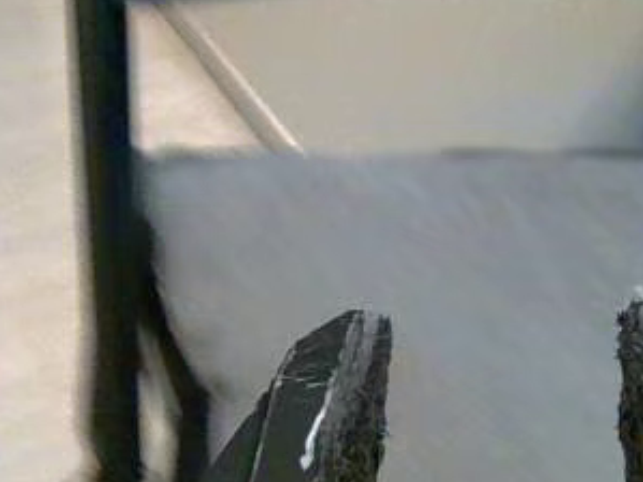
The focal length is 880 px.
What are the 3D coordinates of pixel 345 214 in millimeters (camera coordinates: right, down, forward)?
(10, -10, 329)

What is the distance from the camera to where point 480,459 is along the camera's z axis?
0.252 metres

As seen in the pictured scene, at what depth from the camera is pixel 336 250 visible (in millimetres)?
316

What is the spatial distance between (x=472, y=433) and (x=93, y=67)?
6.85 inches

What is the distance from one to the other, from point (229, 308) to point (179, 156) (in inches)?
3.18

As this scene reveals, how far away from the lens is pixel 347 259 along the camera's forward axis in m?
0.313

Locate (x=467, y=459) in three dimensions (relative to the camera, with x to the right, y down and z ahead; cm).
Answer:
(4.2, 6.2, 25.3)

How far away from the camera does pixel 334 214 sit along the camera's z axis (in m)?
0.329

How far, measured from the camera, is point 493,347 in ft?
0.927

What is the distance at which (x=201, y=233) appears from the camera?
33.7 cm

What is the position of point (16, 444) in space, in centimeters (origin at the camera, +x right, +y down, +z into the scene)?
(-28.4, 18.9, 85.4)

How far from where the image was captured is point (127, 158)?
0.322 metres

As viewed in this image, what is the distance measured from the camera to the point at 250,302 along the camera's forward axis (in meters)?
0.312

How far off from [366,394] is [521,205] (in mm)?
246

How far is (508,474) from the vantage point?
249 mm
